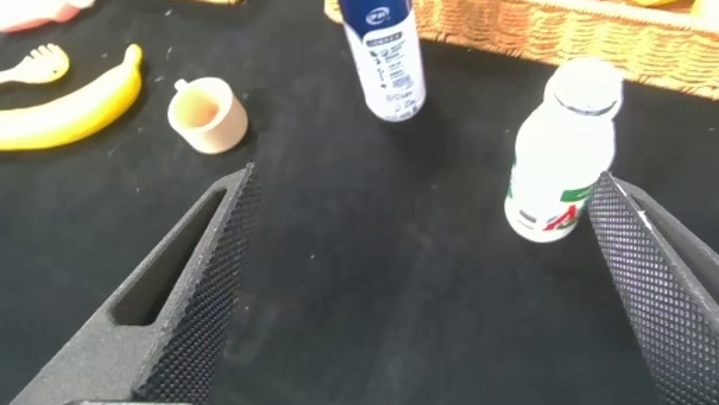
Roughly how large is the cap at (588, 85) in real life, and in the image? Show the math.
Real span ≈ 3.1 cm
Edges: (557, 70), (619, 101)
Span in pixels = √((619 - 557)² + (101 - 70)²) = 69 px
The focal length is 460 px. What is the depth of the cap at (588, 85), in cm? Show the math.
Depth = focal length · real span / span in pixels = 460 · 3.1 / 69 = 20.7 cm
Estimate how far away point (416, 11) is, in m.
0.391
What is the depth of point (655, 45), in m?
0.327
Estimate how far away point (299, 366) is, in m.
0.310
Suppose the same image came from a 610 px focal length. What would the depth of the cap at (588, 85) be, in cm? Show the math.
Depth = focal length · real span / span in pixels = 610 · 3.1 / 69 = 27.4 cm
